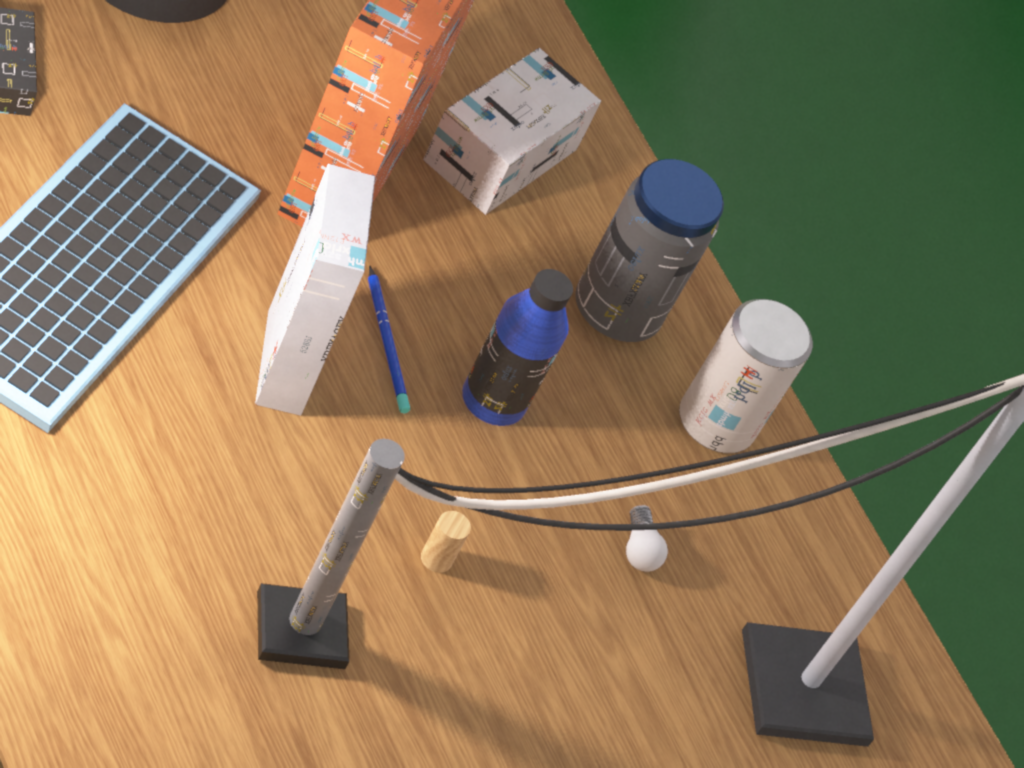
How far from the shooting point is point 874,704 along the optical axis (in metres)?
2.125

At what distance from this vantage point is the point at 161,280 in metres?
2.130

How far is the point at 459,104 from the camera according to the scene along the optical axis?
2277 millimetres

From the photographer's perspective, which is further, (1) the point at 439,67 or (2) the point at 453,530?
(1) the point at 439,67

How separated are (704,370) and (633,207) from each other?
0.139m

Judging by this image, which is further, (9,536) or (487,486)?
(487,486)

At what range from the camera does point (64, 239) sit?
83.63 inches

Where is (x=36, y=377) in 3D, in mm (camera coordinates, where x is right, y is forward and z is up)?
(-344, 2039, 5)

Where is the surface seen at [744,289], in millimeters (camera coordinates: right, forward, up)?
(300, 3633, 122)

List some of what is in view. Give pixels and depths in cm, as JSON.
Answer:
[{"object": "keyboard", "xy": [103, 256], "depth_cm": 212.6}, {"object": "jar", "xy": [649, 250], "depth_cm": 217.5}]

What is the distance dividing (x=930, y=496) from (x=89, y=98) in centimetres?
158.3

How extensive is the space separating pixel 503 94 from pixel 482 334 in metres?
0.212

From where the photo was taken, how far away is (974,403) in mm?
3641

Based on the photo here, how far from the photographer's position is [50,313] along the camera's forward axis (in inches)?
81.81

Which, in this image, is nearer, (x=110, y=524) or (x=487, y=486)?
(x=110, y=524)

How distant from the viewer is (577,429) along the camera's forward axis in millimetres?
2195

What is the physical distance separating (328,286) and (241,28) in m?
0.420

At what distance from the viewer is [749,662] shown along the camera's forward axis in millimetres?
2101
